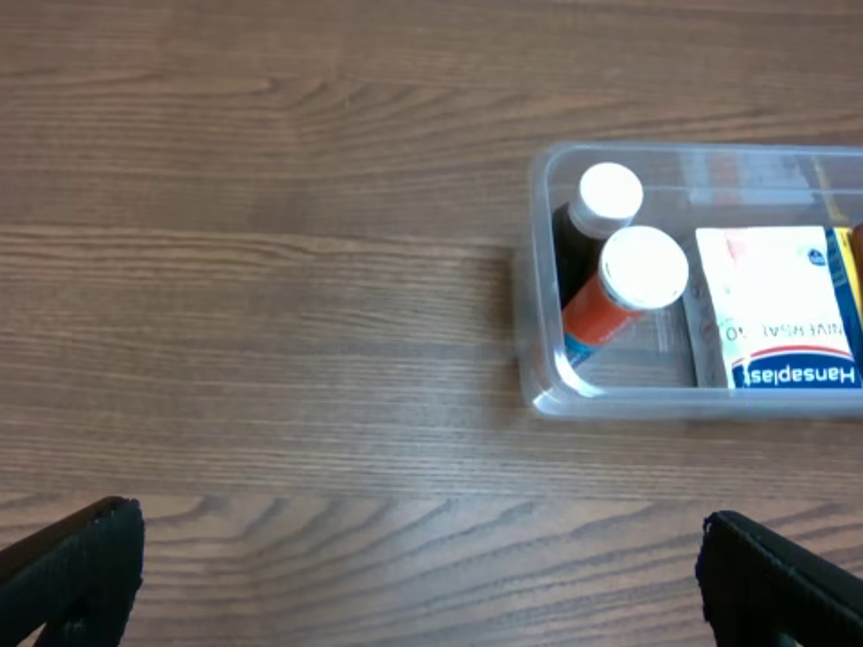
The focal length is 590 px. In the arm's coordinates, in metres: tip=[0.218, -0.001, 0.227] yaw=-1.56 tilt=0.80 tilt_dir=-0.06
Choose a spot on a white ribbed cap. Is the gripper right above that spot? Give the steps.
White ribbed cap: at (642, 268)
Where the gripper would land: (382, 531)
Error right in the image ≈ 0.093 m
Error up in the image ≈ 0.096 m
Image right, in the arm's axes = (cos(yaw), sin(yaw)) = (cos(-1.56), sin(-1.56)) = (0.011, -1.000)
Image up, in the arm's axes = (-sin(yaw), cos(yaw)) = (1.000, 0.011)
Move = error right × image right + error up × image up = 0.093 × (0.011, -1.000) + 0.096 × (1.000, 0.011) = (0.097, -0.092) m
New position = tip + move = (0.218, -0.001) + (0.097, -0.092) = (0.315, -0.093) m
Distance to move = √(0.097² + (-0.092)²) = 0.134 m
Lined up (within 0.02 m)? 0.134 ≥ 0.02, so no
